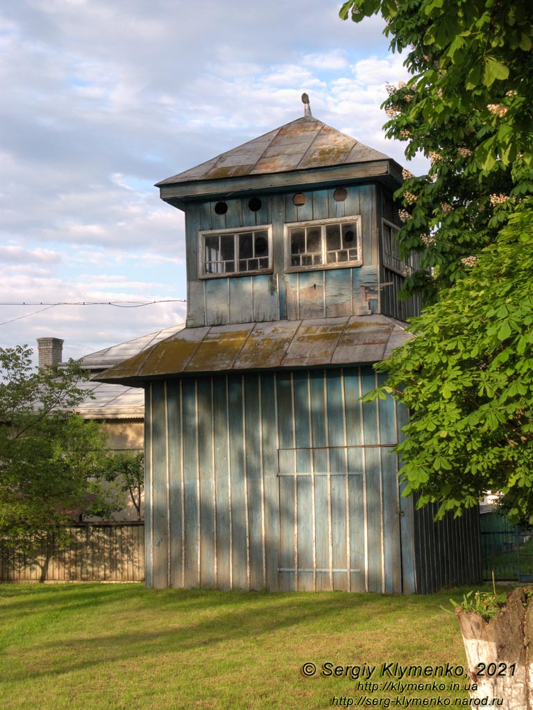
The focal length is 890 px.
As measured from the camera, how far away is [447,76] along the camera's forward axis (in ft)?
26.0

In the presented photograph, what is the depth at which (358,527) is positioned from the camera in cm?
1664

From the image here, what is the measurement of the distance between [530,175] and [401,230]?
2.88 metres

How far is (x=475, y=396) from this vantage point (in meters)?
10.5

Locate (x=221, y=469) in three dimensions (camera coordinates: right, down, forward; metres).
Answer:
(-0.89, 2.27, 17.66)

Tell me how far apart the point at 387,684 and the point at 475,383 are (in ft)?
11.4

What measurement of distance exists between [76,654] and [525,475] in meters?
6.33

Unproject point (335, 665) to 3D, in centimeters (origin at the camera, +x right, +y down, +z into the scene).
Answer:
(81, 366, 1053)

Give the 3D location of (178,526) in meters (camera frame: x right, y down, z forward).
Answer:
(-1.76, 3.44, 17.91)

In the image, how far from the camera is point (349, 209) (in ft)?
59.4

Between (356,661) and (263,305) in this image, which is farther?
(263,305)

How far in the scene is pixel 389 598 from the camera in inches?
617

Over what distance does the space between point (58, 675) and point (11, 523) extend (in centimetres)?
898

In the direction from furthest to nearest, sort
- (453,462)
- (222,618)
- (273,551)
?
(273,551) → (222,618) → (453,462)

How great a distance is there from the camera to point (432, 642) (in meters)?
11.7

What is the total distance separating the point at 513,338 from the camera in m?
9.95

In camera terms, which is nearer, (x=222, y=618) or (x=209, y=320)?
(x=222, y=618)

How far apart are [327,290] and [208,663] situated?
29.2 feet

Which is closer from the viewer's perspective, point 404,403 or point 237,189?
point 404,403

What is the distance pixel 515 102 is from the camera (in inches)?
328

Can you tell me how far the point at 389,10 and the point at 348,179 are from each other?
9971 mm

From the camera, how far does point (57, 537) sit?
778 inches

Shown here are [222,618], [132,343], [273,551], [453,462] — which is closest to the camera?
[453,462]
